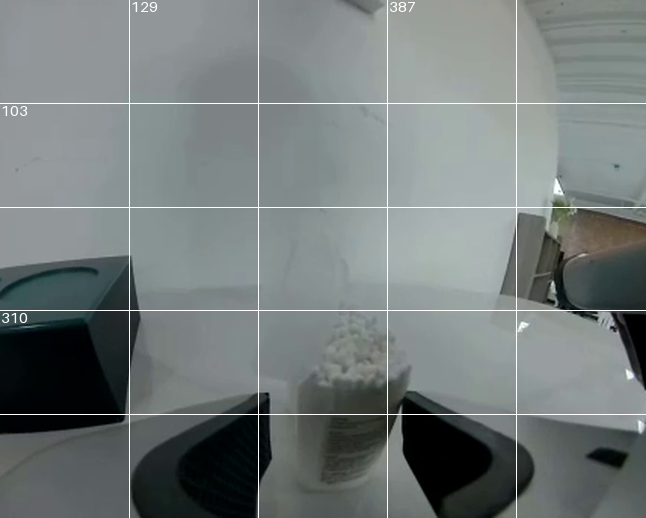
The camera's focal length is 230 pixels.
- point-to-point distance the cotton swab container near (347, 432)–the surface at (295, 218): 31.5 centimetres
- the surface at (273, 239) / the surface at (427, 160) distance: 38.5 centimetres
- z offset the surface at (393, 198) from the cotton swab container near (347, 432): 37.6 centimetres
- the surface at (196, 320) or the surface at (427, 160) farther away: The surface at (427, 160)
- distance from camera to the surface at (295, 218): 35.1 centimetres
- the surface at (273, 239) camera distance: 34.2 centimetres
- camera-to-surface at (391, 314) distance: 30.5 centimetres
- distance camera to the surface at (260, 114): 29.1 centimetres
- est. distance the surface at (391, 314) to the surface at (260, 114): 33.6 centimetres
